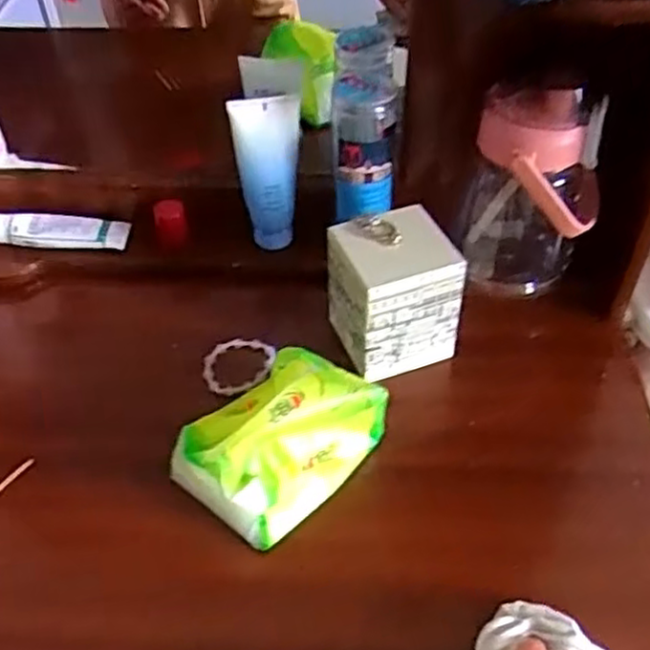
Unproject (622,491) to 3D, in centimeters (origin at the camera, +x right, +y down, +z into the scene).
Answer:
(21.5, 12.0, 52.4)

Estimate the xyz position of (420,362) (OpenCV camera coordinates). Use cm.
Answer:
(7.9, 3.1, 60.3)

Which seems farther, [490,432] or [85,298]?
[85,298]

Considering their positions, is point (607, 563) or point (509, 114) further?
point (509, 114)

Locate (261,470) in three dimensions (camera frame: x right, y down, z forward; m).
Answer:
(-0.043, 0.098, 0.489)

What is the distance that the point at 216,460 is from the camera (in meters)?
0.464

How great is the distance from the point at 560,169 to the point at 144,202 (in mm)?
377

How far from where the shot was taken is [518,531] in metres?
0.503

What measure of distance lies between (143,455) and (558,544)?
0.304 metres

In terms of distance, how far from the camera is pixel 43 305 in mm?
679

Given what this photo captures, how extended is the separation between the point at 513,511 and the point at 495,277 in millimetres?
218

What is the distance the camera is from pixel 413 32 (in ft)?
1.968

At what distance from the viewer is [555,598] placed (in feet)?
1.533

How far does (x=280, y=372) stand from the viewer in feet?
1.700

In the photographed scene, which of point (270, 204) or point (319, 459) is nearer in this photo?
point (319, 459)

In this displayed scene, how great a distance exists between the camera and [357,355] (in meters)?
0.603

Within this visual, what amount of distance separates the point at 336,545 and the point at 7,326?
1.228 ft

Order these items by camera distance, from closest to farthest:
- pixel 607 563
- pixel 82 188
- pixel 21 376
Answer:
1. pixel 607 563
2. pixel 21 376
3. pixel 82 188

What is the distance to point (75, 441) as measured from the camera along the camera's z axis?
1.847ft

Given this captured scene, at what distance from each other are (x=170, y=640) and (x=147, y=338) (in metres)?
0.269

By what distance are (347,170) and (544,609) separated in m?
0.359

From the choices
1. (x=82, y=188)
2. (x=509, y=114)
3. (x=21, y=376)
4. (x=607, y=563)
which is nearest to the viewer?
(x=607, y=563)

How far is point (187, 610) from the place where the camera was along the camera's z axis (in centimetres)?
46.8
